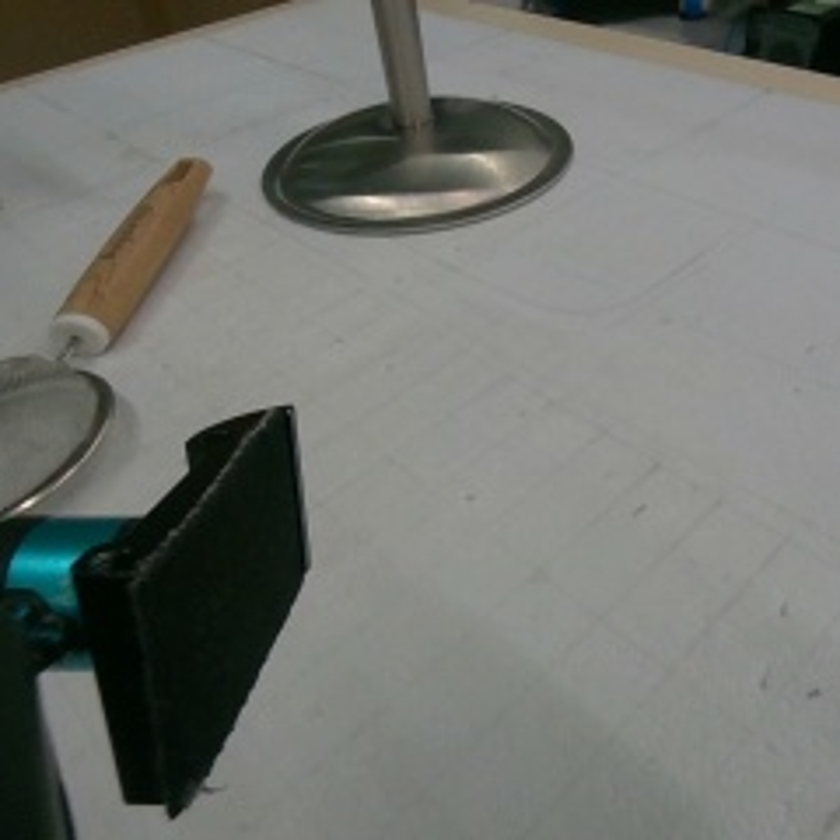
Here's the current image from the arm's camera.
Would the handle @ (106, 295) sit on the right once the photo is rotated through 180 degrees?

yes

Bucketing x into two bins where bin 0 is the right half, which does the handle fall in, column 0 or column 1?

column 1

